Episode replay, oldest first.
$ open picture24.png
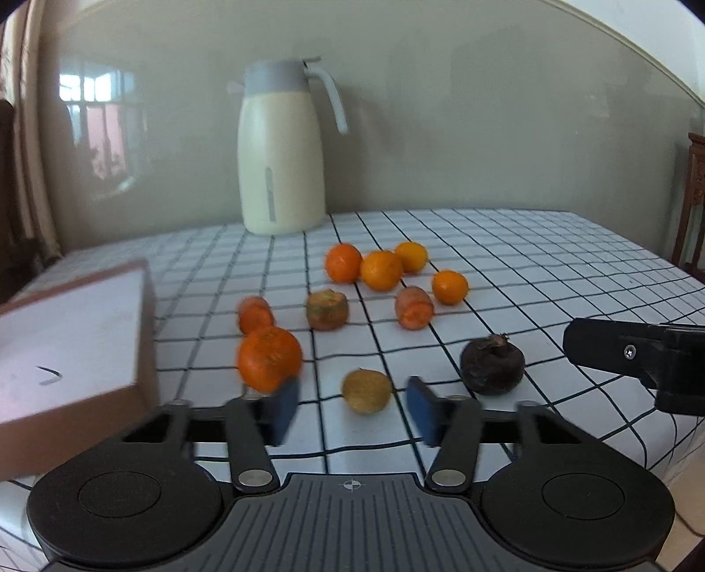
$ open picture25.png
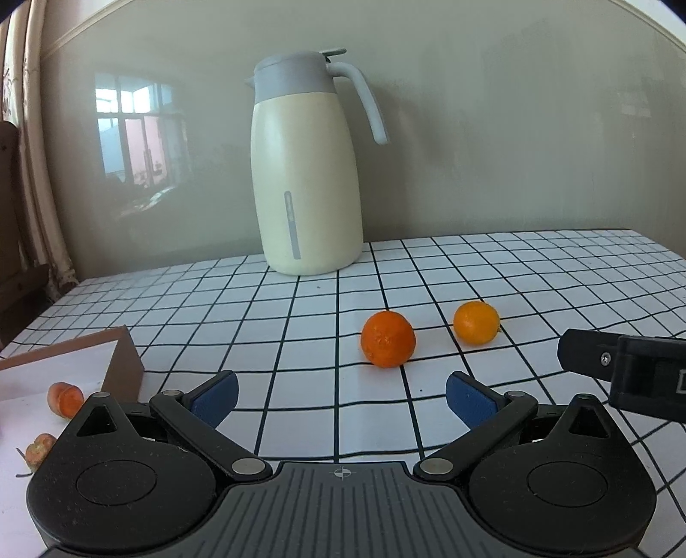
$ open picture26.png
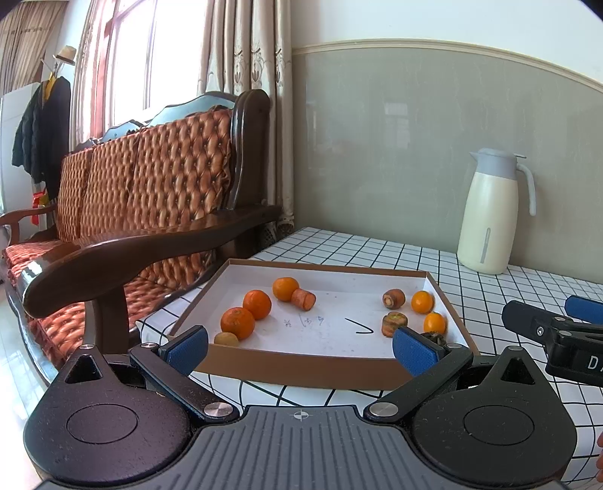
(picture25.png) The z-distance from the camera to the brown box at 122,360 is 7.7 in.
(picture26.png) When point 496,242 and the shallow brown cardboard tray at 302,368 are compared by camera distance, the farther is point 496,242.
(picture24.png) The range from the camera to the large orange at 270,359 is 7.4 in.
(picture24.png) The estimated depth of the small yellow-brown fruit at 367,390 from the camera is 7.0 in.
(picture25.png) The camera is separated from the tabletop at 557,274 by 12.8 in.
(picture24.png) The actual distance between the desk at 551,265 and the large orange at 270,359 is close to 14.6 in.
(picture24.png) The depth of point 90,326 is 10.2 in.
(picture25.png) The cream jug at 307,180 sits 13.3 in from the camera.
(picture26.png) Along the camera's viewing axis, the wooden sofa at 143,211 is 32.7 in out.
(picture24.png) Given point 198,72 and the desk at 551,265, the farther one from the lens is point 198,72.
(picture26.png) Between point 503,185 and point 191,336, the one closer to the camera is point 191,336.
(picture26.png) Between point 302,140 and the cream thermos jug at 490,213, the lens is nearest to the cream thermos jug at 490,213.
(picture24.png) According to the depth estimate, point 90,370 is 8.1 in from the camera.
